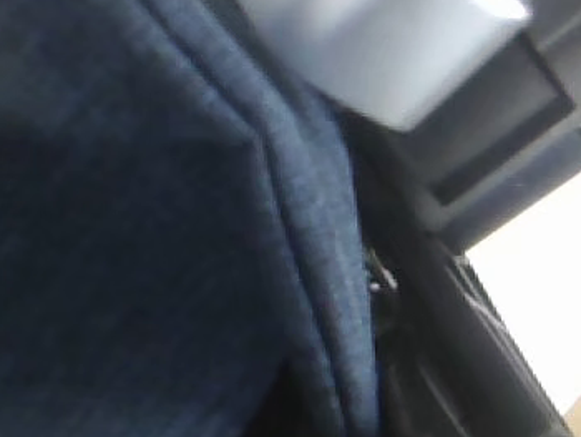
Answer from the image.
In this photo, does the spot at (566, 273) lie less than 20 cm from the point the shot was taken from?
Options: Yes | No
No
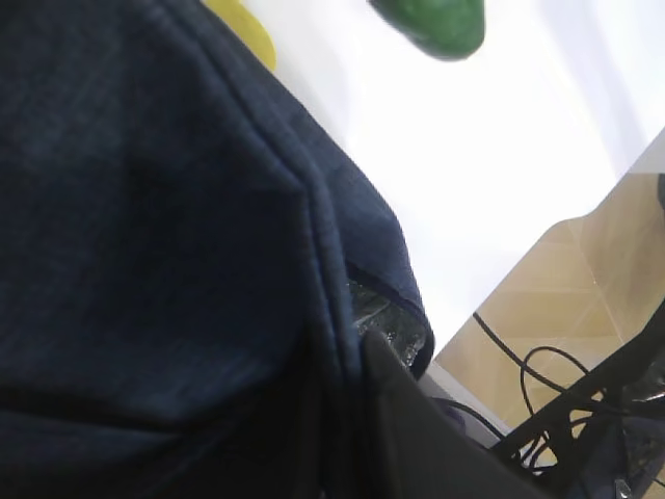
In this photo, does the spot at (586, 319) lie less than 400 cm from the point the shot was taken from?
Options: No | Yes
Yes
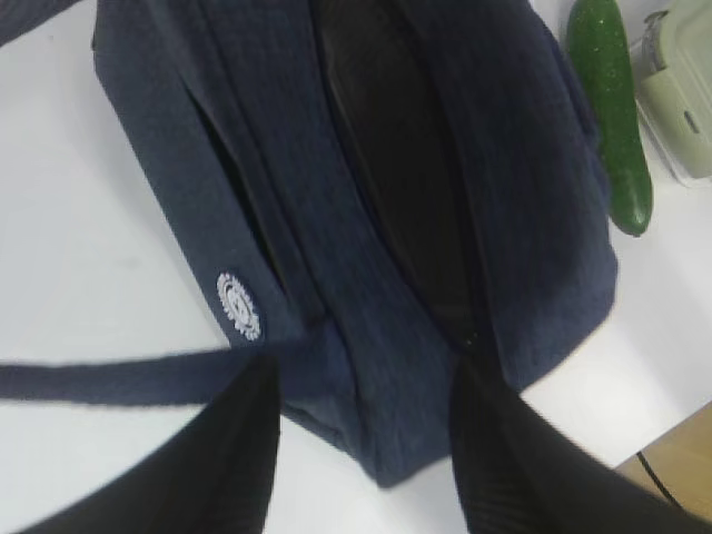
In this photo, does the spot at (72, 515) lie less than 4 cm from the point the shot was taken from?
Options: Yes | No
No
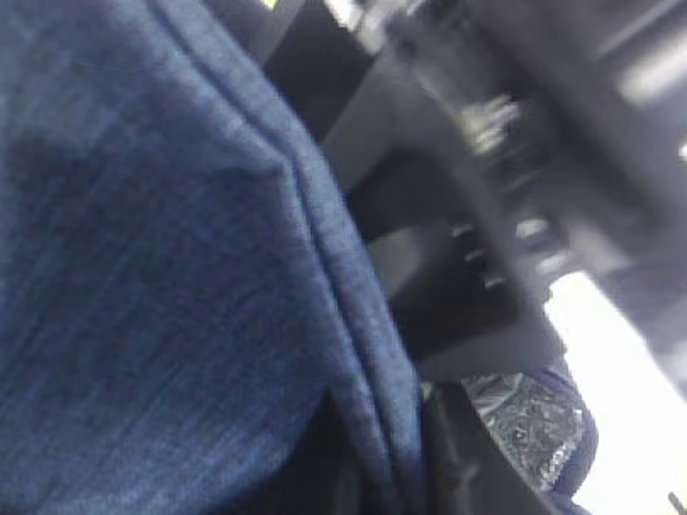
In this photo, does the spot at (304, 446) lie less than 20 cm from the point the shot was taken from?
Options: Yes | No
Yes
